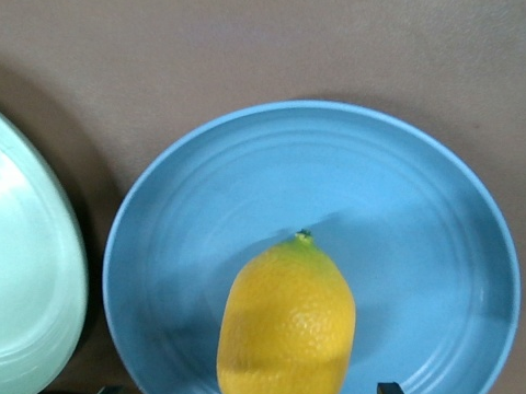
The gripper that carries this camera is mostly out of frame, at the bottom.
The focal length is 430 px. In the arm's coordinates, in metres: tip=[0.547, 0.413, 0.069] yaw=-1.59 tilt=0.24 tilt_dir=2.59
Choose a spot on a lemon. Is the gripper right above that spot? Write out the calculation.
Lemon: at (286, 333)
Going straight down, the gripper lands at: (253, 387)
Error right in the picture ≈ 0.012 m
Error up in the picture ≈ 0.020 m
Picture right, in the arm's axes = (cos(yaw), sin(yaw)) = (cos(-1.59), sin(-1.59)) = (-0.019, -1.000)
Picture up, in the arm's axes = (-sin(yaw), cos(yaw)) = (1.000, -0.019)
Move = error right * picture right + error up * picture up = 0.012 * (-0.019, -1.000) + 0.020 * (1.000, -0.019) = (0.020, -0.012) m
Goal = tip + move = (0.547, 0.413) + (0.020, -0.012) = (0.567, 0.401) m
Distance to move = sqrt(0.020^2 + (-0.012)^2) = 0.023 m
Lined up (within 0.02 m)? 0.023 >= 0.02, so no
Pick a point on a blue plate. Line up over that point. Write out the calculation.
Blue plate: at (421, 245)
Going straight down, the gripper lands at: (253, 387)
Error right in the picture ≈ 0.070 m
Error up in the picture ≈ 0.040 m
Picture right, in the arm's axes = (cos(yaw), sin(yaw)) = (cos(-1.59), sin(-1.59)) = (-0.019, -1.000)
Picture up, in the arm's axes = (-sin(yaw), cos(yaw)) = (1.000, -0.019)
Move = error right * picture right + error up * picture up = 0.070 * (-0.019, -1.000) + 0.040 * (1.000, -0.019) = (0.039, -0.071) m
Goal = tip + move = (0.547, 0.413) + (0.039, -0.071) = (0.586, 0.342) m
Distance to move = sqrt(0.039^2 + (-0.071)^2) = 0.081 m
Lined up already (within 0.02 m)? 0.081 >= 0.02, so no
